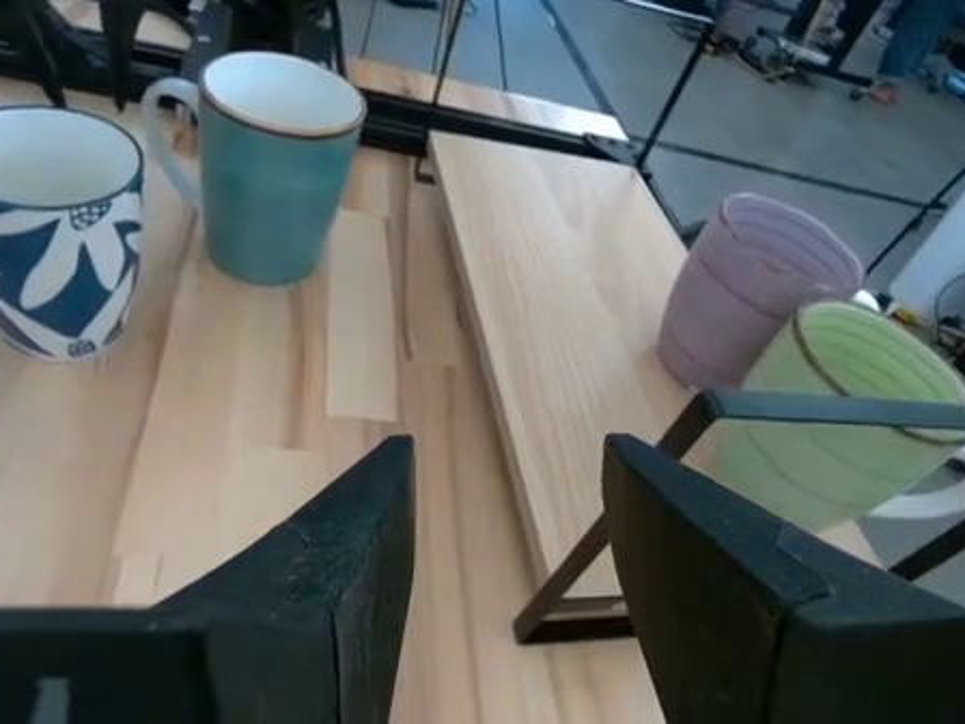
Which direction, right or left, do you sweep the white patterned mug at pixel (33, 171) to get it farther from the gripper, as the camera sees it?
Left.
Scanning the image left to right, which of the green mug at pixel (828, 475) or the white patterned mug at pixel (33, 171) would the arm reach last?
The green mug.
Would a coin placed midway between the green mug at pixel (828, 475) and the teal mug at pixel (276, 108) be on the right of the teal mug at pixel (276, 108) in the photo?
Yes.
Suppose someone at the camera is told the teal mug at pixel (276, 108) is rightward of the lilac mug at pixel (770, 261). Were they told the truth?
No.
